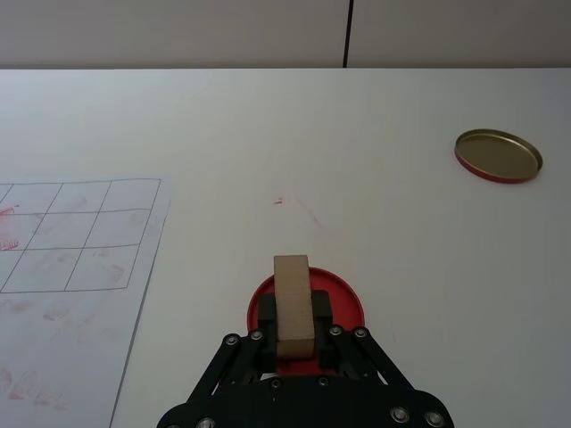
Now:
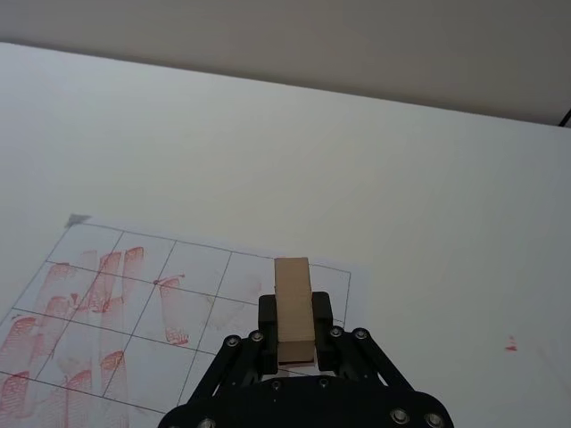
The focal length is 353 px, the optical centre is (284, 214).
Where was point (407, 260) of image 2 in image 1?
[206, 164]
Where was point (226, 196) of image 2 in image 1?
[60, 147]
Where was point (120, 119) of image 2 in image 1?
out of view
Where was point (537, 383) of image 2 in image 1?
[293, 219]
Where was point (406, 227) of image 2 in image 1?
[207, 144]
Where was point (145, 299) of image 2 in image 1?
out of view
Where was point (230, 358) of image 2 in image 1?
on the gripper
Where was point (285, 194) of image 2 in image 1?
[112, 138]
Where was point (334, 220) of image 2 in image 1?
[150, 149]
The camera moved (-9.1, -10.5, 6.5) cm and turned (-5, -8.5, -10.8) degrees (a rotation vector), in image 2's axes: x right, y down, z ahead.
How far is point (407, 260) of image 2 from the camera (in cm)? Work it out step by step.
Match in image 1: (206, 164)
Lens distortion: small
Without the rotation = (206, 164) rotated by (5, 8.5, 10.8) degrees = (272, 125)
Disparity in x = 272 − 407 = -135 px
Pixels from centre = 272 − 284 = -12 px
Depth = (focal length × move right − pixels from centre × move ahead) / disparity = (353 × (-9.1) − (-12) × 6.5) / (-135) = (-3212.3 − (-78)) / (-135) = -3134.3 / (-135) = 23.2 cm
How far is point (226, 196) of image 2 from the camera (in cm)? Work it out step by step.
Match in image 1: (60, 147)
Lens distortion: small
Without the rotation = (60, 147) rotated by (5, 8.5, 10.8) degrees = (141, 87)
Disparity in y = 87 − 196 = -109 px
Pixels from centre = 87 − 214 = -127 px
Depth = (focal length × move down − pixels from centre × move ahead) / disparity = (353 × (-10.5) − (-127) × 6.5) / (-109) = (-3706.5 − (-825.5)) / (-109) = -2881 / (-109) = 26.4 cm
